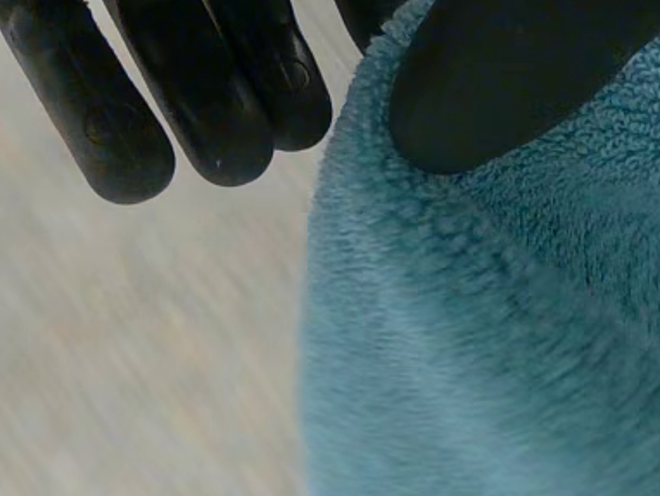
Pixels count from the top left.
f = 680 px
**Pixel (26, 133) — depth?**
568 millimetres

**Pixel (184, 379) — depth?**
602 millimetres

**Pixel (111, 448) — depth?**
592 millimetres

**Pixel (344, 80) — depth?**
623 millimetres

**Pixel (80, 268) — depth?**
582 millimetres

**Pixel (54, 204) — depth?**
576 millimetres

**Looking at this photo, what's the depth of pixel (64, 239)?**
579 millimetres

